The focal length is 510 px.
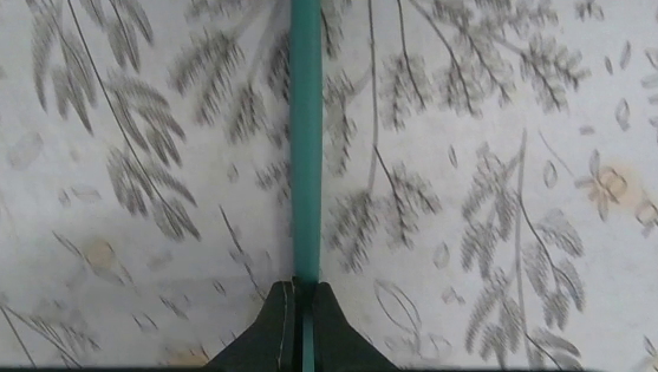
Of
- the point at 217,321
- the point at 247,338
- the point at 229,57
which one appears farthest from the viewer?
the point at 217,321

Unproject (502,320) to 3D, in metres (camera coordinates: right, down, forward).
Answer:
(0.053, 0.041, 0.153)

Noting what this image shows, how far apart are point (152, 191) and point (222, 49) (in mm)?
44

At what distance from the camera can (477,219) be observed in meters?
0.145

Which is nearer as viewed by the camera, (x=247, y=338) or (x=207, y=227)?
(x=247, y=338)

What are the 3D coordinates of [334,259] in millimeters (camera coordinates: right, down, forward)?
(2, 22, 148)

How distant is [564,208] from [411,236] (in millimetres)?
43

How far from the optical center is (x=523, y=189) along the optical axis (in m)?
0.142

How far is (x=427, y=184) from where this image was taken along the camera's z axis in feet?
0.465

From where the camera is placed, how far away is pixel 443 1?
0.129 meters

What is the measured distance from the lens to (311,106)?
0.130 m

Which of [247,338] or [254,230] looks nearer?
[247,338]

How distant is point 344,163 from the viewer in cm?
14.0

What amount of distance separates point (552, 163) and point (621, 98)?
0.92 inches

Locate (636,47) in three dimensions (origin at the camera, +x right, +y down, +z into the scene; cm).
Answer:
(7.7, -3.5, 13.2)

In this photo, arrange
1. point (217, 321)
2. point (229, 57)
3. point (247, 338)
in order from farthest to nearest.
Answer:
point (217, 321) > point (229, 57) > point (247, 338)

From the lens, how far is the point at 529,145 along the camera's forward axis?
0.139 meters

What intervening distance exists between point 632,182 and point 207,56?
0.120 metres

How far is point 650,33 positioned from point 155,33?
0.408ft

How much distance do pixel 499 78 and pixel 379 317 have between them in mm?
76

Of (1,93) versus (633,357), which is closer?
(1,93)

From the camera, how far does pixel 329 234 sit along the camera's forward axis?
14.6 cm

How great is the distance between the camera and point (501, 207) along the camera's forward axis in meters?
0.143
